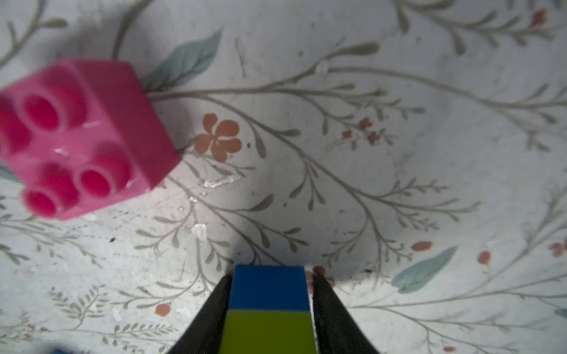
(1) Measure how far the pink end brick near (87, 148) sits above or below the gripper's centerline in the wrist view. (in centimetres) A rough figure will do. Use a full sentence.
Solution: The vertical component of the pink end brick near (87, 148)'s offset from the gripper axis, in the wrist image, is 7 centimetres up.
(2) Need the left-right offset of the pink end brick near (87, 148) wrt the fingertips. (in centimetres) A rough figure will do. Use a full sentence.
Solution: Compared with the fingertips, the pink end brick near (87, 148) sits off to the side by 5 centimetres left.
(3) What is the depth value of the lime green brick near (258, 332)? (in centimetres) A rough figure will do. Use a full sentence.
Solution: The lime green brick near (258, 332) sits 7 centimetres from the camera.
